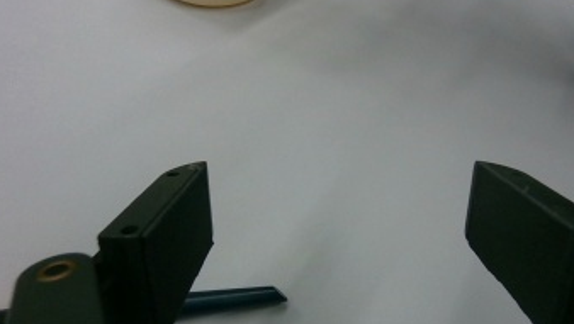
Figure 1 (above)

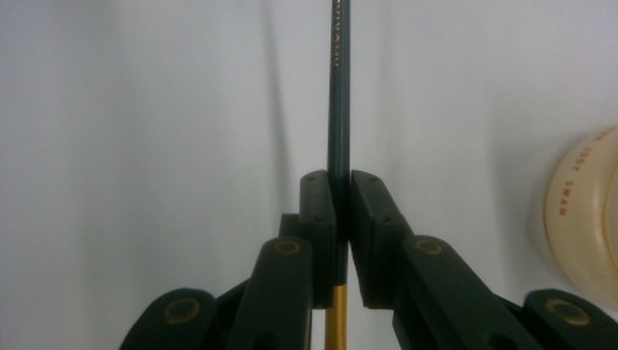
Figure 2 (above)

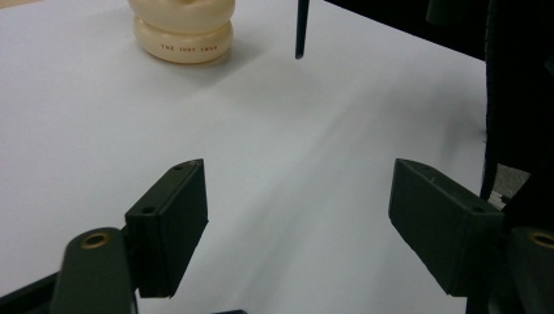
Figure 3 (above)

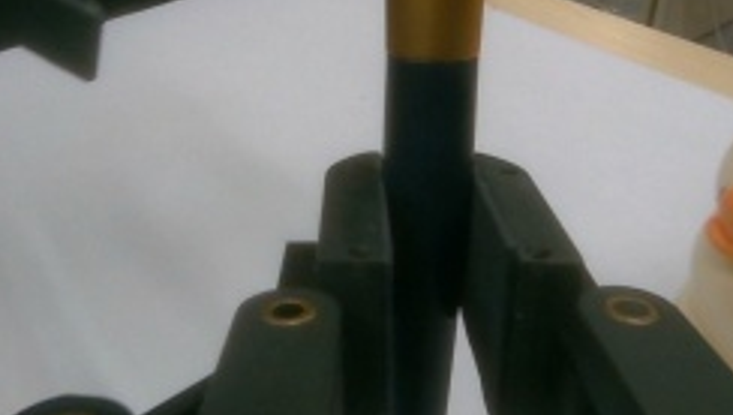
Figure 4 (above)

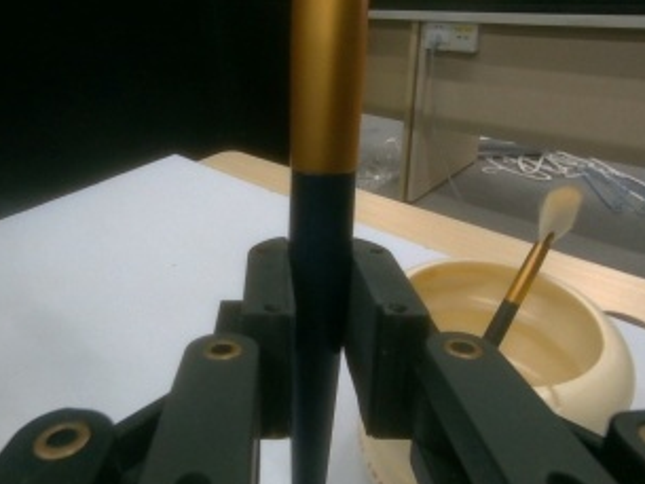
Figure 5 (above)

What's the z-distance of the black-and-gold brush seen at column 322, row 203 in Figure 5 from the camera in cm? 8.3 centimeters
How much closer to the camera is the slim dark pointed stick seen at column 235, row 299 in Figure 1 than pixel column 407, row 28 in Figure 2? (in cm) 2.6 centimeters
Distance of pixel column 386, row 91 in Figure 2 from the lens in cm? 17.4 centimeters
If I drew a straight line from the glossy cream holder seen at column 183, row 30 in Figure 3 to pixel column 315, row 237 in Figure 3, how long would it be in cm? 21.6 centimeters
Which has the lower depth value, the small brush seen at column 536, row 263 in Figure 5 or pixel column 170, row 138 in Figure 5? the small brush seen at column 536, row 263 in Figure 5
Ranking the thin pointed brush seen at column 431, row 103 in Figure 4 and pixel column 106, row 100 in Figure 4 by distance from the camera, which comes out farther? pixel column 106, row 100 in Figure 4
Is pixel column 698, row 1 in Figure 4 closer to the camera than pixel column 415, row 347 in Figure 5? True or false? false
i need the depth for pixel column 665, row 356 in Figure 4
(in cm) 6.2 centimeters
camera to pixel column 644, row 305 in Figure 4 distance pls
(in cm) 7.0 centimeters
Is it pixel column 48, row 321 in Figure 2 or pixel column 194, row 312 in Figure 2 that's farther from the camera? pixel column 48, row 321 in Figure 2
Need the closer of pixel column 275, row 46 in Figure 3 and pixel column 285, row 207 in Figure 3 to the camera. pixel column 285, row 207 in Figure 3
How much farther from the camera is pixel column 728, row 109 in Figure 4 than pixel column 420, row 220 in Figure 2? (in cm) 20.3 centimeters
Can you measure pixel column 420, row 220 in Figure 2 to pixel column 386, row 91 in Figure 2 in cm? 7.4 centimeters
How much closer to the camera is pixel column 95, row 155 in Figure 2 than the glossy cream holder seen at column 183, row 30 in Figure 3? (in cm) 10.5 centimeters
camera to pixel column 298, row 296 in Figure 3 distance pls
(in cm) 16.4 centimeters
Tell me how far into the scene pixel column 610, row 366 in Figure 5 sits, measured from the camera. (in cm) 17.2 centimeters
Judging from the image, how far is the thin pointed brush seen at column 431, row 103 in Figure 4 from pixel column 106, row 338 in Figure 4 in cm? 23.1 centimeters
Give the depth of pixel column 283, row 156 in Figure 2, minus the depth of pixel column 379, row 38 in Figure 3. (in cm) -25.4 centimeters
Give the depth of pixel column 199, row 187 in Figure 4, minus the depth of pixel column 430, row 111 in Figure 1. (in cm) 9.2 centimeters
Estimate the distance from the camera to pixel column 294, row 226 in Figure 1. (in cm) 18.1 centimeters
